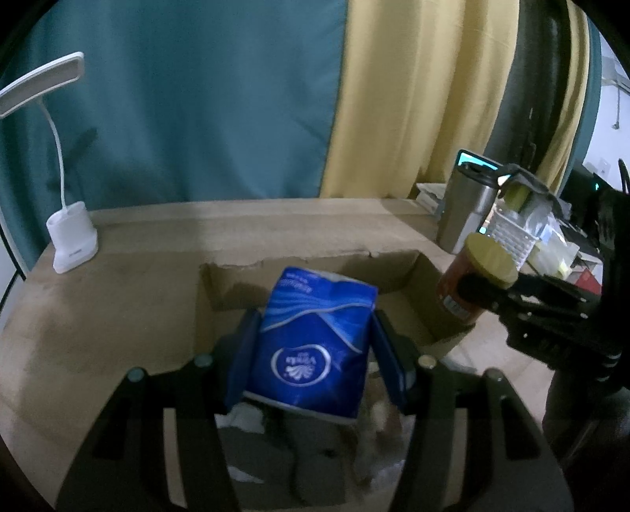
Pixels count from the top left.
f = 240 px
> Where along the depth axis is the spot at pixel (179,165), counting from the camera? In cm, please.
about 38.4 centimeters
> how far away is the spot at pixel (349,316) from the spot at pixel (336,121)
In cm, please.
about 39.8 centimeters
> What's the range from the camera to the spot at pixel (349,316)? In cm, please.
about 11.5 centimeters
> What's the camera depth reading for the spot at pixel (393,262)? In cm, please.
about 27.9 centimeters
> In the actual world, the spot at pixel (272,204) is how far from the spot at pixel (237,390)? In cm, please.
about 43.1 centimeters
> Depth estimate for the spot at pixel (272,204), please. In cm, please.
about 47.4 centimeters
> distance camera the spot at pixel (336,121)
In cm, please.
about 39.8 centimeters
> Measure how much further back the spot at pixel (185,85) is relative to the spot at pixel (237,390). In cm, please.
about 20.6 centimeters
